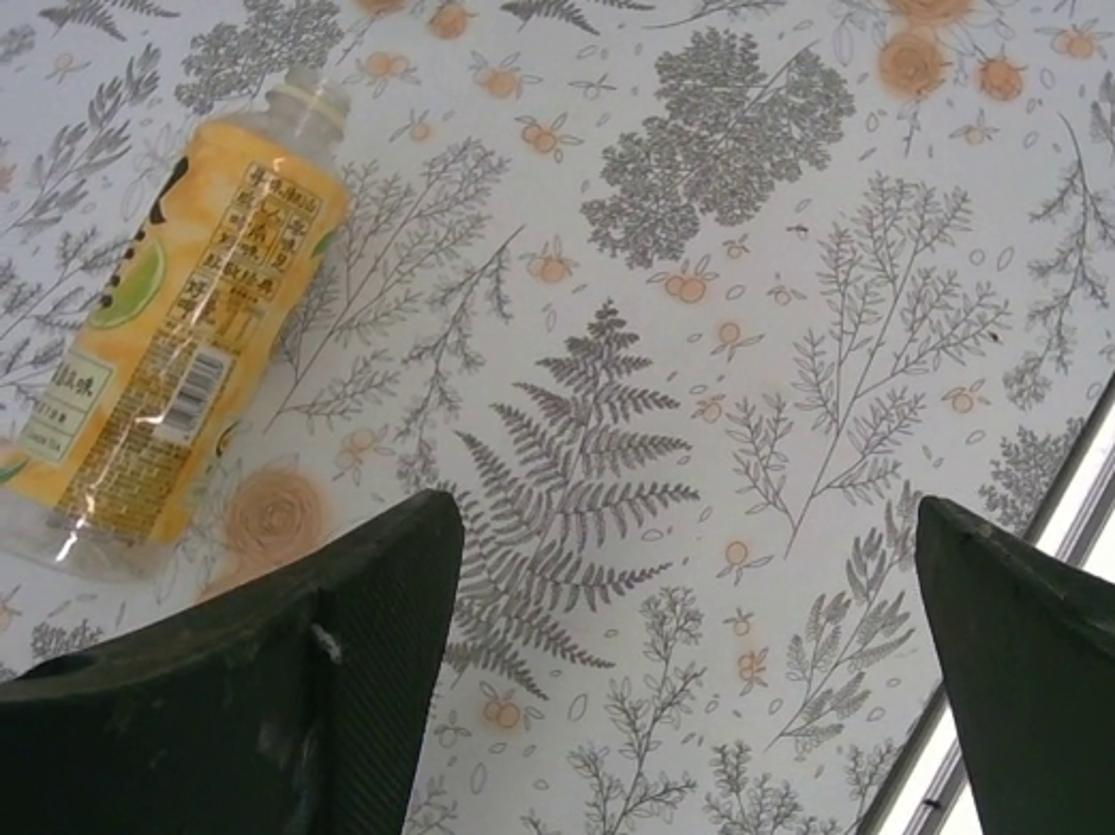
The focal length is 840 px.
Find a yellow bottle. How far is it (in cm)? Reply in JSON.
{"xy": [155, 382], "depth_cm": 29.7}
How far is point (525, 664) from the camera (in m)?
0.321
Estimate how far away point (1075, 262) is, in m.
0.342
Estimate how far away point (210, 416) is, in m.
0.312
